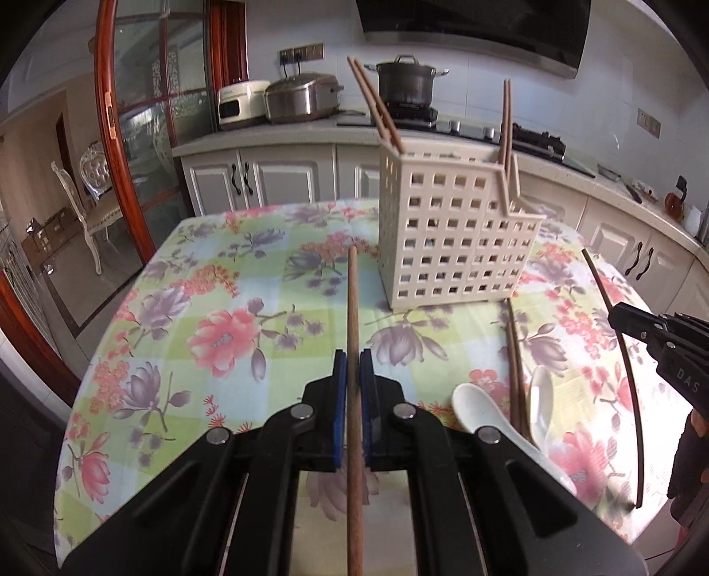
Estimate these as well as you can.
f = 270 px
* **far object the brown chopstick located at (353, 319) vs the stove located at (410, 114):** The stove
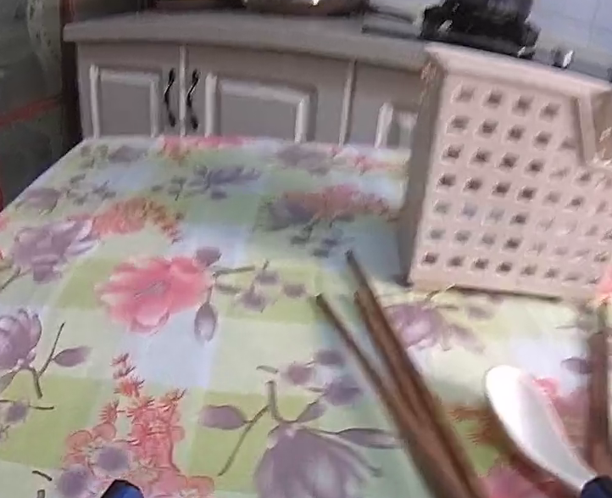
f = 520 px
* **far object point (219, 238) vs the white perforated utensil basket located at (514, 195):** Point (219, 238)
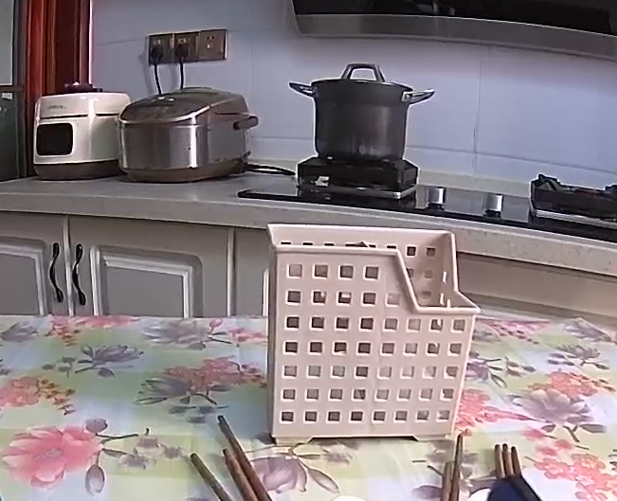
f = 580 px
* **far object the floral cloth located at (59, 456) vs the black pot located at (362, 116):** The black pot
